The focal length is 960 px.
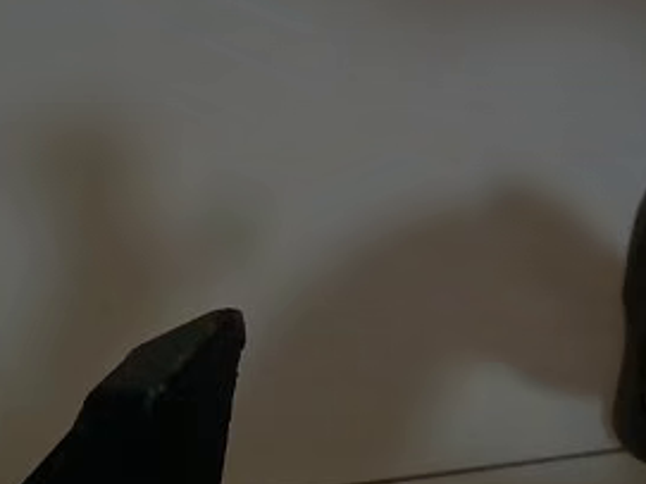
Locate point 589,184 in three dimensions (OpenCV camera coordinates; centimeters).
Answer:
(16.8, -3.6, 58.2)

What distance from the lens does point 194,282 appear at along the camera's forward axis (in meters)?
0.63

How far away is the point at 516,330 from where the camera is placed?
59.9cm

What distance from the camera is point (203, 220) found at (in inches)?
24.66

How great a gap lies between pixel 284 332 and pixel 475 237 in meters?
0.14

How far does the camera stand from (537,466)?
607 millimetres

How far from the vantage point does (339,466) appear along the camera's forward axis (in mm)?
627

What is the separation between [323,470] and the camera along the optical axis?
0.63m

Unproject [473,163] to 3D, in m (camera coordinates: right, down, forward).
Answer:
(0.095, -0.049, 0.594)

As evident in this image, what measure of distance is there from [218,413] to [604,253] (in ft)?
1.71

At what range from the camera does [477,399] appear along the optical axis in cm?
61.0

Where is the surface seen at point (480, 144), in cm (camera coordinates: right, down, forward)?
(9.9, -6.1, 59.2)

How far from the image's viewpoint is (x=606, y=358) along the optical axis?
0.59 m

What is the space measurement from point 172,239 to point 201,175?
0.150 feet

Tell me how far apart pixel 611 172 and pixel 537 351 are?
123mm

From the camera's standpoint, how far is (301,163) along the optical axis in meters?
0.61
